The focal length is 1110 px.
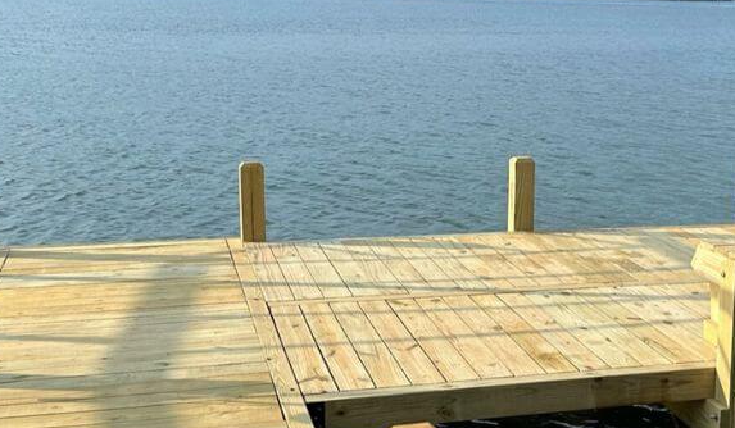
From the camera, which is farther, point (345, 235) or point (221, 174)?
point (221, 174)

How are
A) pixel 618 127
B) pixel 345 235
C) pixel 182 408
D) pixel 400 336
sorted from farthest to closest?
pixel 618 127
pixel 345 235
pixel 400 336
pixel 182 408

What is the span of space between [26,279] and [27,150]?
13.7m

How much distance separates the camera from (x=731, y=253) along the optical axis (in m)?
6.67

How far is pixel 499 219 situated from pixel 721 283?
10.2 metres

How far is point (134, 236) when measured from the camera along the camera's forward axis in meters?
15.5

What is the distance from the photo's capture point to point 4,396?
6321mm

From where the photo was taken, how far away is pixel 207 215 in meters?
16.7

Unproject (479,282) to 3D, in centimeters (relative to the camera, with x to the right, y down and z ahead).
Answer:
(86, 53, 849)

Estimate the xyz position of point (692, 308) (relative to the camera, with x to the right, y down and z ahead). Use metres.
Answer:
(2.36, 0.69, 7.90)

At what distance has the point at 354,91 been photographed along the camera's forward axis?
3344cm

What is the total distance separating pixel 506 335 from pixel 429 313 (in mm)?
678

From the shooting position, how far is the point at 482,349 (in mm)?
6960

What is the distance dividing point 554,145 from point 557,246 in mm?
14487

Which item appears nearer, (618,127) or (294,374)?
(294,374)

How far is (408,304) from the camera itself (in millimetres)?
7898

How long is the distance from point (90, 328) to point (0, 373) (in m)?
0.90

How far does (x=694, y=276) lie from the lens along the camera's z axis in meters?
8.68

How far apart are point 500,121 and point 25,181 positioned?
12721mm

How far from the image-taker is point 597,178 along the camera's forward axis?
20.1 m

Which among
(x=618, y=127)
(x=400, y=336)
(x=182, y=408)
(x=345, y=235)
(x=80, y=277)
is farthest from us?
(x=618, y=127)

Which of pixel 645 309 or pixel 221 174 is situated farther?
pixel 221 174

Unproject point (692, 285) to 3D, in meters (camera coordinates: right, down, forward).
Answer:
(2.53, 0.56, 8.48)
